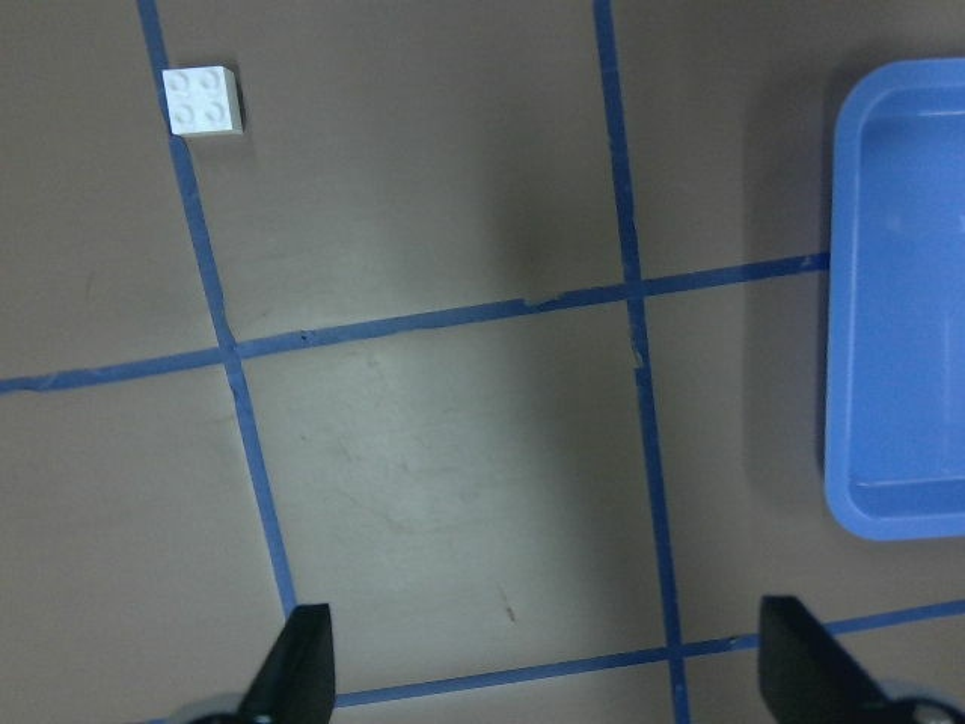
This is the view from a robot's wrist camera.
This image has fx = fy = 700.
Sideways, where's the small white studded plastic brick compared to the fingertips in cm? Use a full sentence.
Laterally, the small white studded plastic brick lies away from the gripper tips by 16.3 centimetres to the left.

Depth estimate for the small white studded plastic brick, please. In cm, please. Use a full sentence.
The distance between the lens and the small white studded plastic brick is 36.8 centimetres.

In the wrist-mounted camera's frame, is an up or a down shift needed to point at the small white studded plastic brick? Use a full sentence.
From the wrist cam's viewpoint, getting the tool on the small white studded plastic brick means going up.

